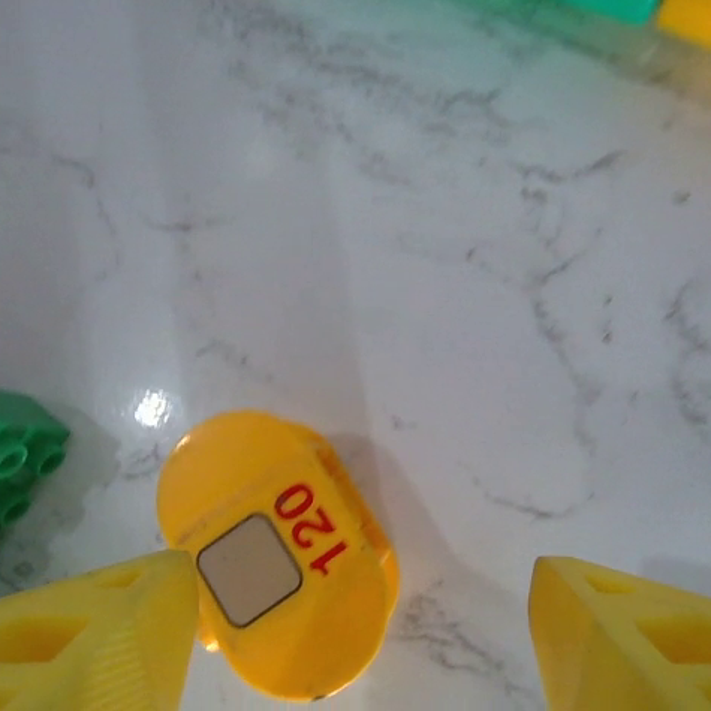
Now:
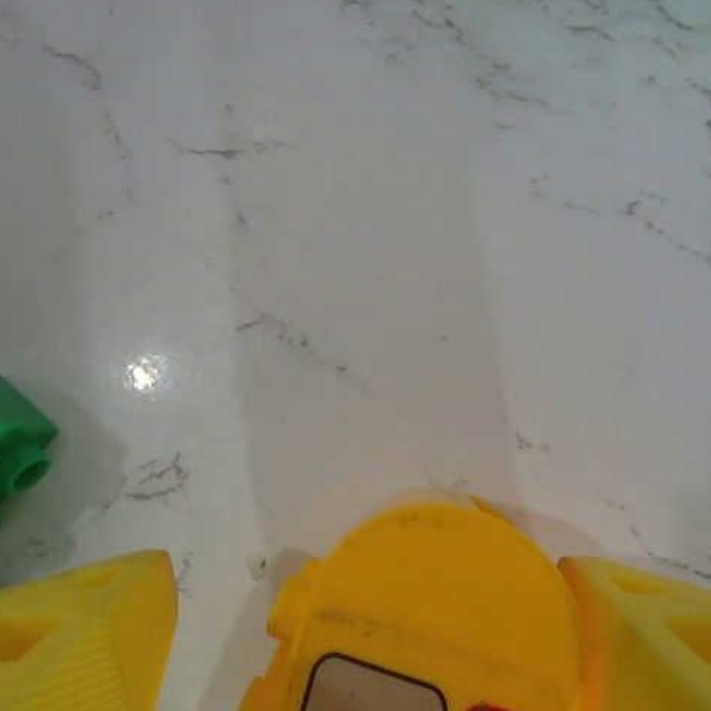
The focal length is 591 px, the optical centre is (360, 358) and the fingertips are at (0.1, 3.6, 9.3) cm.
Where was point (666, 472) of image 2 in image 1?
[497, 438]
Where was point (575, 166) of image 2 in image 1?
[430, 226]
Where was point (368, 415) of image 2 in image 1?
[289, 409]
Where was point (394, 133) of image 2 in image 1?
[303, 208]
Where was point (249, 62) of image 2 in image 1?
[200, 161]
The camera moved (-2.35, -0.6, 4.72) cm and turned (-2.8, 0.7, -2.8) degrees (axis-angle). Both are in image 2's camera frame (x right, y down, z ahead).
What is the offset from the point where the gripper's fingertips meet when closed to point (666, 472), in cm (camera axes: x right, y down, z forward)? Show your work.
In image 1: (497, 438)
Lens distortion: small
Corrected for the turn = (497, 438) rotated by (2.8, -0.7, 2.8) degrees = (485, 415)
Parallax in x = 485 − 666 = -181 px
Pixels from centre = 485 − 360 = 125 px
Depth = (focal length × move right − pixels from centre × move ahead) / parallax = (591 × (-2.35) − 125 × 4.72) / (-181) = (-1388.85 − 590) / (-181) = -1978.85 / (-181) = 10.9 cm
Right of the camera = (x − centre x) × depth / focal length = (666 − 360) × 10.9 / 591 = 5.6 cm
Down from the camera = (y − centre y) × depth / focal length = (472 − 358) × 10.9 / 591 = 2.1 cm
Offset = (right, down, depth) − fingertips = (5.6, 2.1, 10.9) − (0.1, 3.6, 9.3) = (5.5, -1.5, 1.6) cm
Between the fingers? no
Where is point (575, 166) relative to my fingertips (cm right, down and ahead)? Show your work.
In image 1: (430, 226)
Lens distortion: small
Corrected for the turn = (430, 226) rotated by (2.8, -0.7, 2.8) degrees = (431, 199)
Parallax in x = 431 − 575 = -144 px
Pixels from centre = 431 − 360 = 71 px
Depth = (focal length × move right − pixels from centre × move ahead) / parallax = (591 × (-2.35) − 71 × 4.72) / (-144) = (-1388.85 − 335.12) / (-144) = -1723.97 / (-144) = 12.0 cm
Right of the camera = (x − centre x) × depth / focal length = (575 − 360) × 12.0 / 591 = 4.4 cm
Down from the camera = (y − centre y) × depth / focal length = (166 − 358) × 12.0 / 591 = -3.9 cm
Offset = (right, down, depth) − fingertips = (4.4, -3.9, 12.0) − (0.1, 3.6, 9.3) = (4.3, -7.5, 2.7) cm
Between the fingers? no
